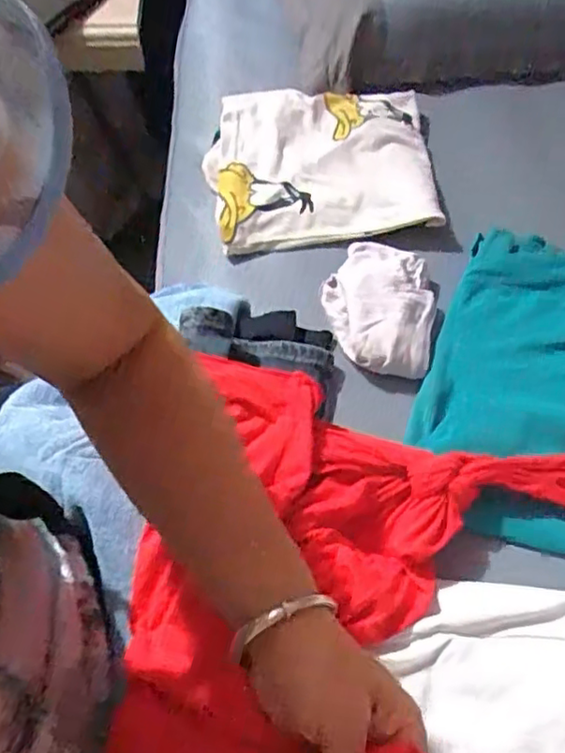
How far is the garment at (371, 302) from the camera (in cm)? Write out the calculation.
Opposite edges: (378, 243), (378, 374)
Actual size ~ 12.6 cm
Apparent size = 374 - 243 = 131 px
Focal length ~ 640 px
Distance from the camera = focal length * actual size / apparent size = 640 * 12.6 / 131 = 61.6 cm
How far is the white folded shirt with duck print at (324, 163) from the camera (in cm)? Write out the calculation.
Opposite edges: (201, 169), (434, 170)
Actual size ~ 26.4 cm
Apparent size = sqrt((434 - 201)**2 + (170 - 169)**2) = 233 px
Distance from the camera = focal length * actual size / apparent size = 640 * 26.4 / 233 = 72.5 cm
